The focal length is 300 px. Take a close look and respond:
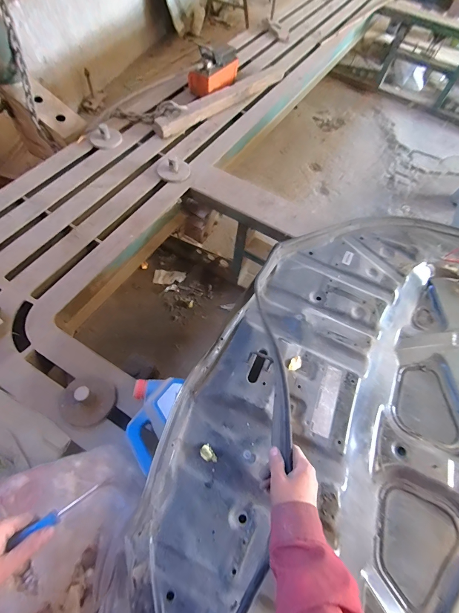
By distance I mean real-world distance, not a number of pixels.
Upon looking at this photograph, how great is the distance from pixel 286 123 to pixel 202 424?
2.558 metres

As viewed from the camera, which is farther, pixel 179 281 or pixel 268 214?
pixel 179 281

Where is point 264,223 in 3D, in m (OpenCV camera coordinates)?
(0.133, -0.317, 1.160)

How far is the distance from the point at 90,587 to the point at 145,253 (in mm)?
980

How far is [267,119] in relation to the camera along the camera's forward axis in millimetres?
1613

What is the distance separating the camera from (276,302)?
80.4 cm

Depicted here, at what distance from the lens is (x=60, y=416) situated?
0.749 metres

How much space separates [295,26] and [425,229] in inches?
81.01

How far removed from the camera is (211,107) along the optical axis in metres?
1.458

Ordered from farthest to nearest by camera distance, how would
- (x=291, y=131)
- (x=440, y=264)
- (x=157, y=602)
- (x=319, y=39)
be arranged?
(x=291, y=131) → (x=319, y=39) → (x=440, y=264) → (x=157, y=602)

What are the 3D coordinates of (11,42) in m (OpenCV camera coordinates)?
(-0.952, -1.150, 1.322)

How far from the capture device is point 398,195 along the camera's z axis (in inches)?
86.52

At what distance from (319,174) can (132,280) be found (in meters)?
1.598

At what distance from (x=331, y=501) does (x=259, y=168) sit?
2065 mm

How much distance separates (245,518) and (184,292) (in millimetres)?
1203

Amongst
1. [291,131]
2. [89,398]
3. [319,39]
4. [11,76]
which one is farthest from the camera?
[291,131]

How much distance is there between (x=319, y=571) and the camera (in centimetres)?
34.6

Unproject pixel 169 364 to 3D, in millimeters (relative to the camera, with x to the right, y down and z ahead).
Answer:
(-290, 277, 1457)

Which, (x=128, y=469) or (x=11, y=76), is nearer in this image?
(x=128, y=469)

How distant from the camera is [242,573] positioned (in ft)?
1.636

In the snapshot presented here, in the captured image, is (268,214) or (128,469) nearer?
(128,469)

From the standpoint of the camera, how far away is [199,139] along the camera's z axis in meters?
1.386

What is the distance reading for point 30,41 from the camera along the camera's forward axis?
1947mm
